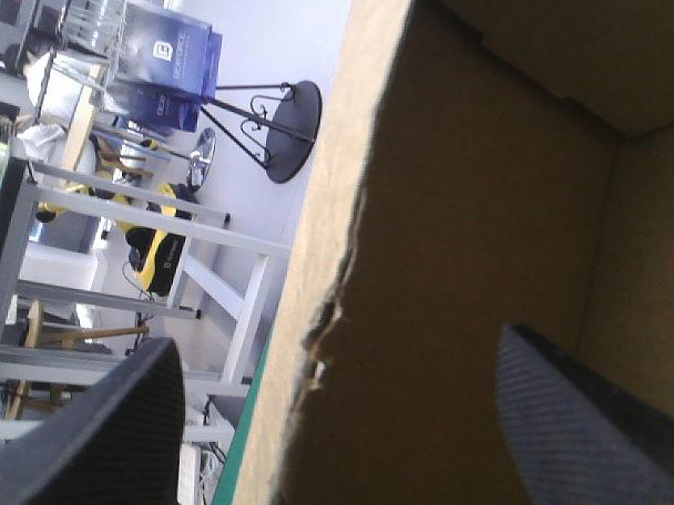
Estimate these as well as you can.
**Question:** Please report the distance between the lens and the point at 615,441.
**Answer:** The camera is 3.0 in from the point at 615,441.

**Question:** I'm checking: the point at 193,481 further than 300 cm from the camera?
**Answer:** no

